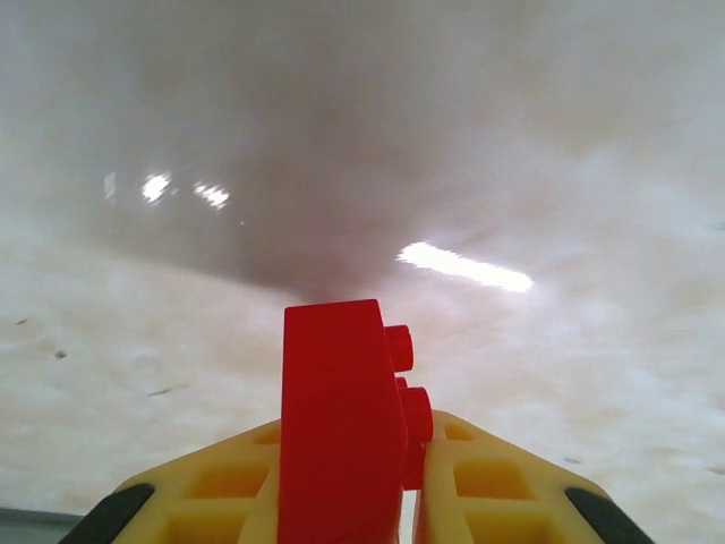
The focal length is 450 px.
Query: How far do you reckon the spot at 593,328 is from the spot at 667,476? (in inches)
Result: Estimated: 4 in.
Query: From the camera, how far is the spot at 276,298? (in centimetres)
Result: It's roughly 12 cm from the lens.
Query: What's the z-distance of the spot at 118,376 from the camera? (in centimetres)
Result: Roughly 13 cm from the viewpoint.
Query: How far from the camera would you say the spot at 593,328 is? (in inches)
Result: The camera is 5 in from the spot at 593,328.
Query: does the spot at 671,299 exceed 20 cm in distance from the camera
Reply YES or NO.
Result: NO.
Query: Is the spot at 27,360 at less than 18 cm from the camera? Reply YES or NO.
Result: YES.
